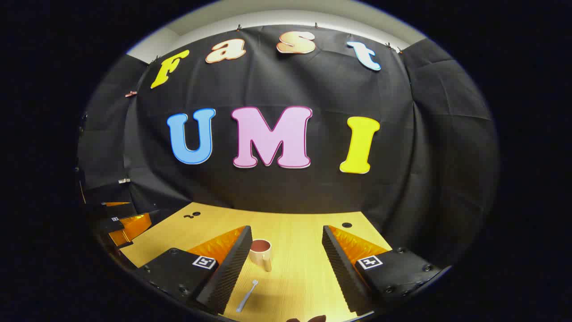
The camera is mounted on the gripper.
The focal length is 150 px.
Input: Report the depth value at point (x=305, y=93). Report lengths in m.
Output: 0.563
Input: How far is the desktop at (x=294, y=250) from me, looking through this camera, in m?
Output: 0.461
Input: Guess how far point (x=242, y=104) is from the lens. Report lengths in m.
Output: 0.582
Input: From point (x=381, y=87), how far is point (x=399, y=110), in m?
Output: 0.165
